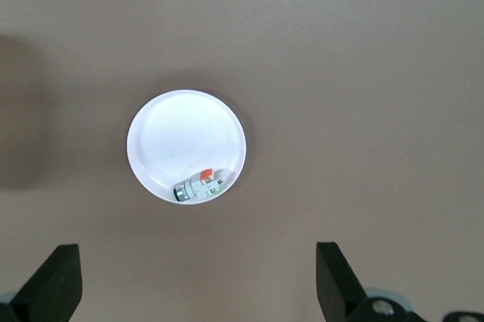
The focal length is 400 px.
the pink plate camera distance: 630 millimeters.
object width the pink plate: 186 millimeters.
